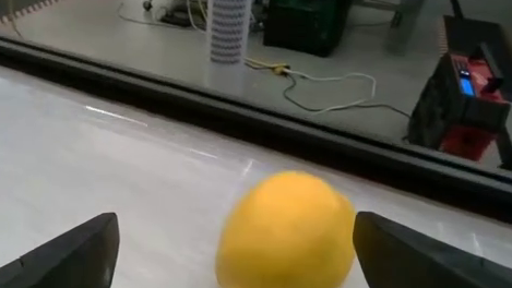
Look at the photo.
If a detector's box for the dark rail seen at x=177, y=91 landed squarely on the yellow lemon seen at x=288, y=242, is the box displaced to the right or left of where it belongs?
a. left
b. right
b.
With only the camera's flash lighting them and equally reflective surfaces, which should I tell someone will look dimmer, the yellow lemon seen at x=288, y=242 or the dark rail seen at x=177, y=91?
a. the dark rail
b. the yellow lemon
a.
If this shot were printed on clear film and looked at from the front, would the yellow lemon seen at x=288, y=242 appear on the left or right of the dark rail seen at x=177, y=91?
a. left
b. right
b.
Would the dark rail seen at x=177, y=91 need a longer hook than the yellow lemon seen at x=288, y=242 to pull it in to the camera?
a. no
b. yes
b.
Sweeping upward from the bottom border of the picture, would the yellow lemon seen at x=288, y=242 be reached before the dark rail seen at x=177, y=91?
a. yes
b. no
a.
